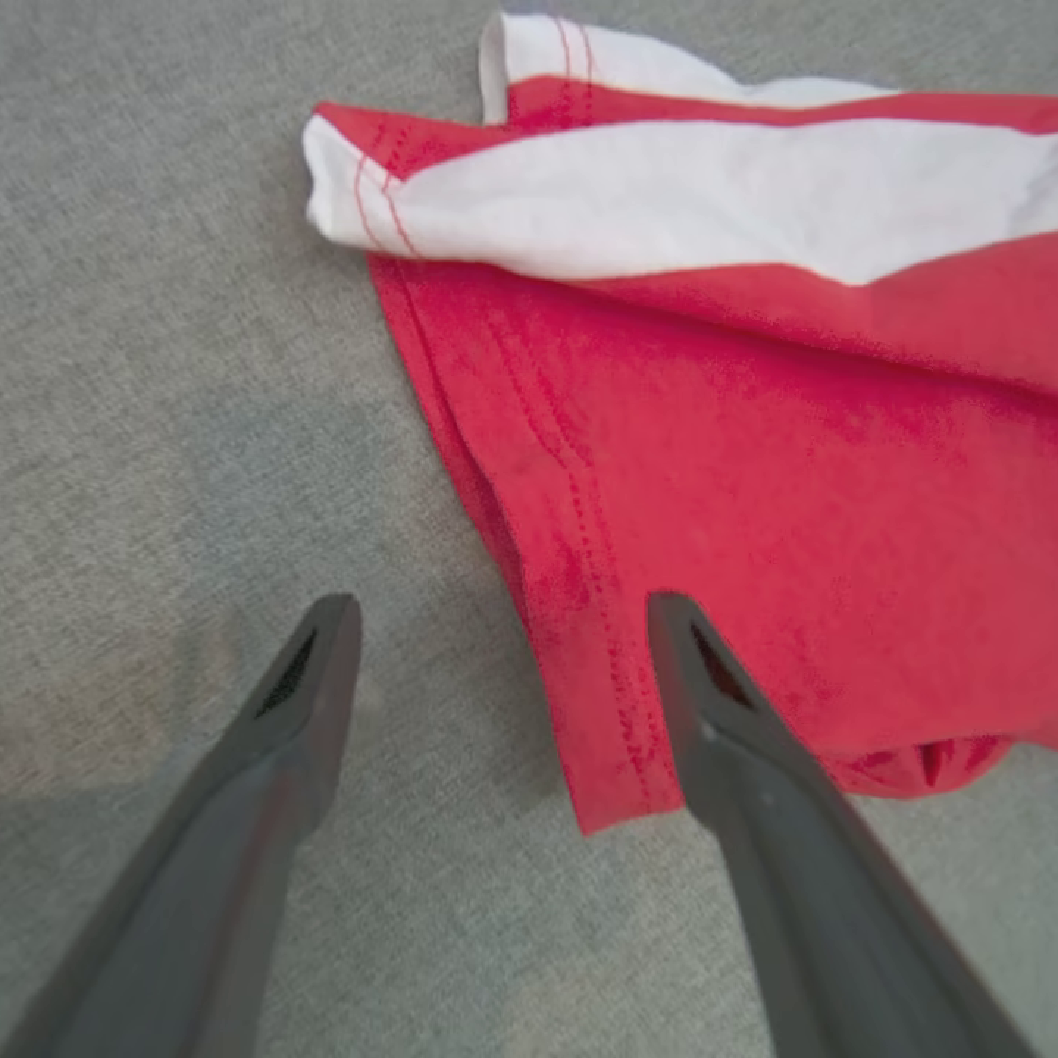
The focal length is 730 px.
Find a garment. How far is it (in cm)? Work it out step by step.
Location: (949, 413)
Endpoints: (873, 88), (947, 788)
Apparent size = sqrt((947 - 873)^2 + (788 - 88)^2) = 704 px
Real size: about 18.1 cm
Depth = focal length * real size / apparent size = 730 * 18.1 / 704 = 18.8 cm
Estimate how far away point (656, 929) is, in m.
0.159
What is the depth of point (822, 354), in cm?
17.7
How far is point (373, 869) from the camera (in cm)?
14.3
